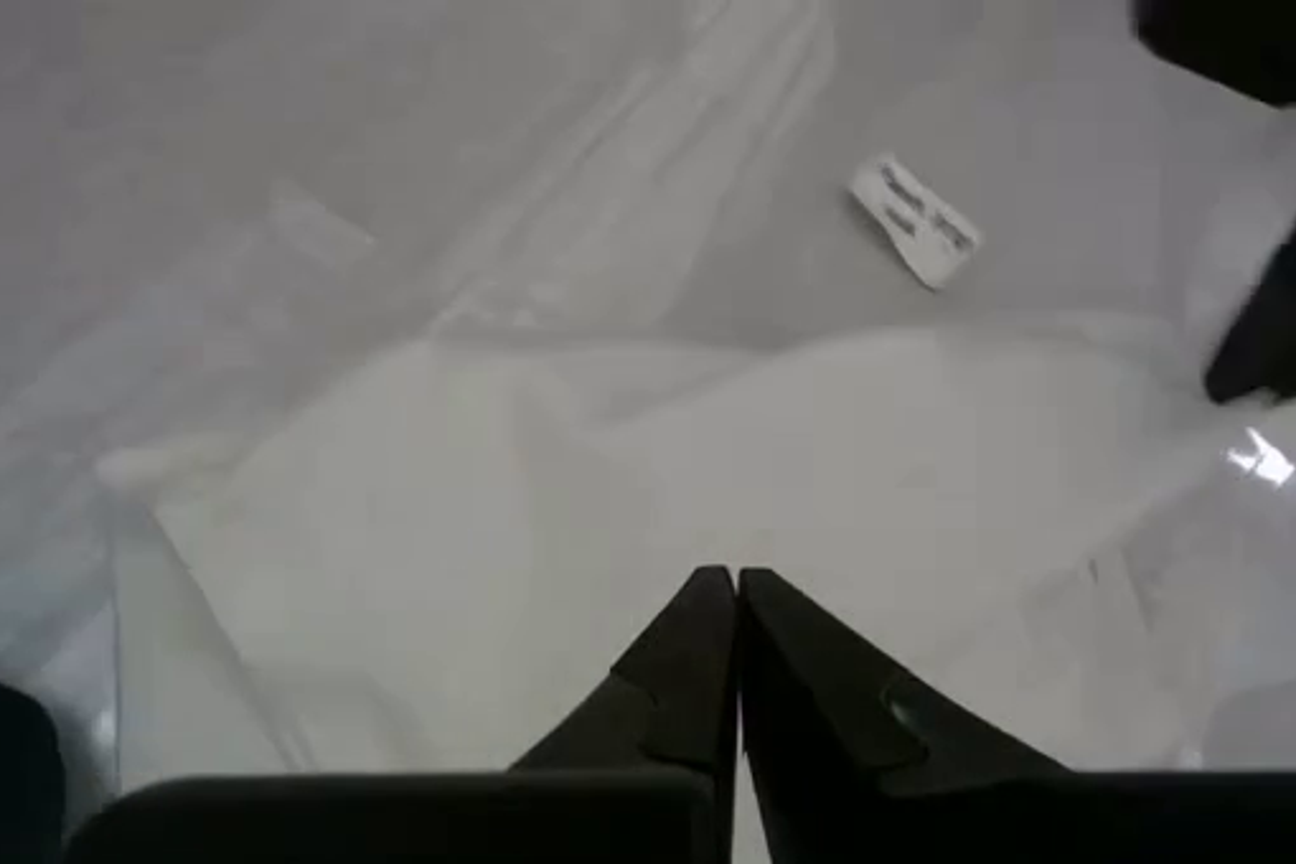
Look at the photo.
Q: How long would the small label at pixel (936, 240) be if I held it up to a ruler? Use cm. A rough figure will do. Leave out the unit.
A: 5
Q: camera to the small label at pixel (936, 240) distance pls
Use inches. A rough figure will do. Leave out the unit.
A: 13
